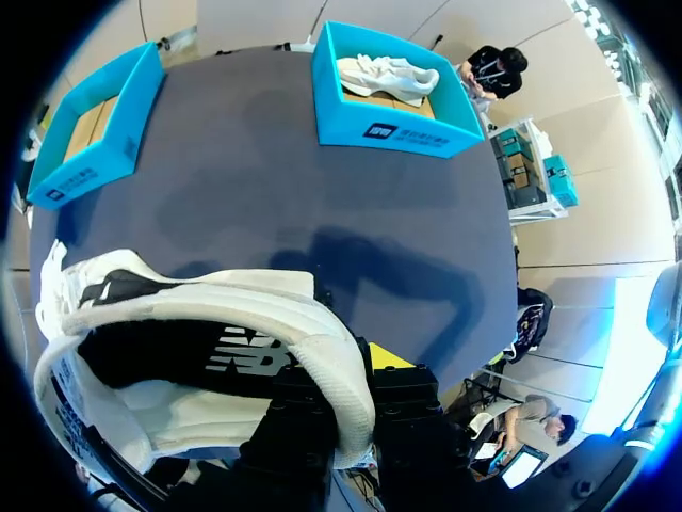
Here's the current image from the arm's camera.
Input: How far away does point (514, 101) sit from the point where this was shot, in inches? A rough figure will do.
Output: Maybe 56 inches.
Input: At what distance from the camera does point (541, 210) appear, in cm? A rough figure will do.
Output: About 121 centimetres from the camera.
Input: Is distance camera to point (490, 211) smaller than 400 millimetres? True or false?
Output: false
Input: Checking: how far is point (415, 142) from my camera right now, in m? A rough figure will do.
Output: About 0.44 metres from the camera.
